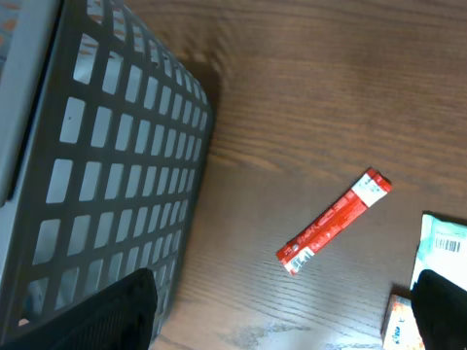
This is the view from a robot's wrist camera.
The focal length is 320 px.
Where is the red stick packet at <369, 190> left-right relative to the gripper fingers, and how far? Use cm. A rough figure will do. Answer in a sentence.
The horizontal offset in the image from the tool tip to the red stick packet is 10 centimetres to the right.
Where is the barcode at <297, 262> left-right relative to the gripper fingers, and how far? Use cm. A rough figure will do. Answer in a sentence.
The horizontal offset in the image from the tool tip to the barcode at <297, 262> is 2 centimetres to the right.
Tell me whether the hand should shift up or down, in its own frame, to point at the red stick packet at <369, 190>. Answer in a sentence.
For pointing at the red stick packet at <369, 190>, the required vertical shift in the gripper's frame is down.
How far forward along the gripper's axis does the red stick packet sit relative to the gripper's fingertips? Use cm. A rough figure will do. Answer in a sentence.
The red stick packet lies ahead of the gripper tips, along the gripper axis, by 25 centimetres.
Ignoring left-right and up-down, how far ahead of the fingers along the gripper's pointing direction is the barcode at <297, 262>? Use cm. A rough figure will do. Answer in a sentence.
Looking down the gripper's axis, the fingertips are behind the barcode at <297, 262> by 23 centimetres.
